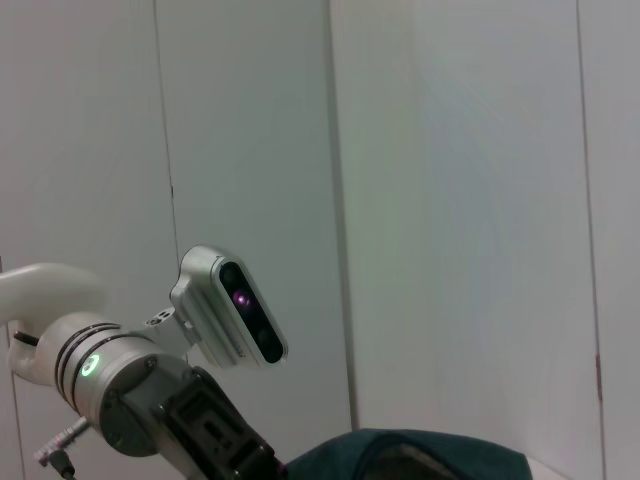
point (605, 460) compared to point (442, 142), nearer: Point (605, 460)
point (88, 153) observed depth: 132 cm
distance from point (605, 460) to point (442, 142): 45 cm
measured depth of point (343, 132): 131 cm
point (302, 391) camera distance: 138 cm
